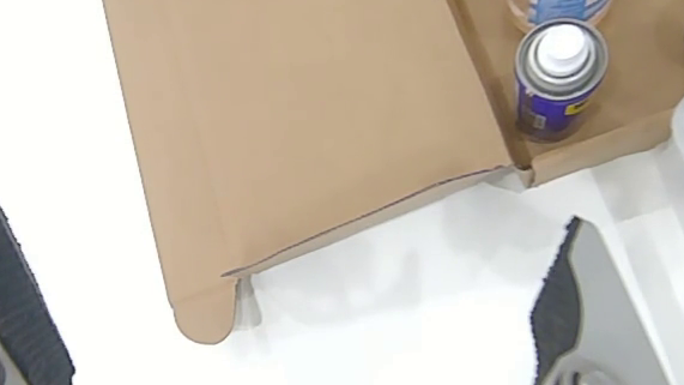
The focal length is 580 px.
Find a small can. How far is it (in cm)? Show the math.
Position in the image: (561, 62)
Edge pixels: (515, 80), (601, 80)
Size in the image = 601 - 515 = 86 px
Actual size ≈ 4.1 cm
Distance = focal length * actual size / size in the image = 580 * 4.1 / 86 = 27.7 cm
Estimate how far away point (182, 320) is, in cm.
42.7
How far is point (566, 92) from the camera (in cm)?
28.8
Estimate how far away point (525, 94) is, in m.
0.304
